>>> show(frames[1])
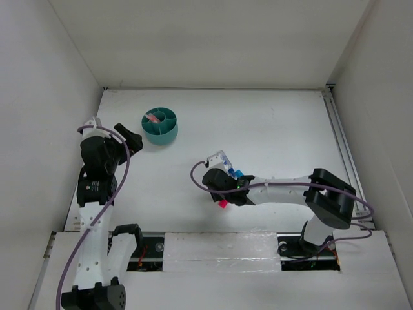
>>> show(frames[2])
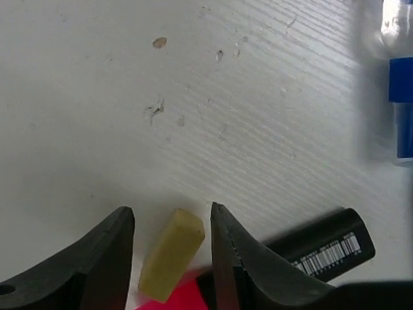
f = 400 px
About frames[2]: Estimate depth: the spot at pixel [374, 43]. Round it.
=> 0.16 m
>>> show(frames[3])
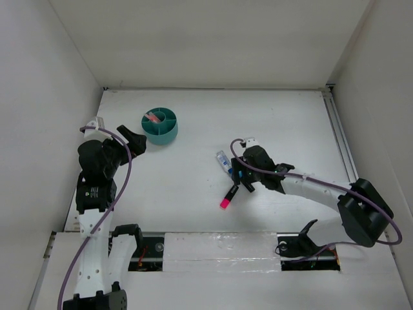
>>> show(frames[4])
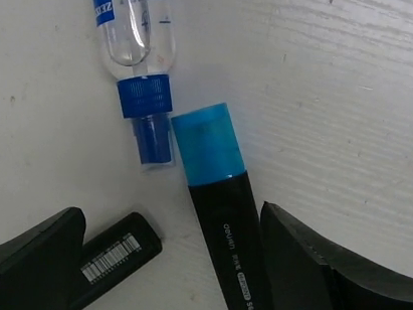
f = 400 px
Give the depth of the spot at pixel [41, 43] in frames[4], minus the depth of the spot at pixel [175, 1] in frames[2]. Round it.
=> 0.04 m
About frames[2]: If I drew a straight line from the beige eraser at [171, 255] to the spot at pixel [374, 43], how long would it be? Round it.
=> 0.12 m
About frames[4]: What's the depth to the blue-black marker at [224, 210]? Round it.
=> 0.18 m
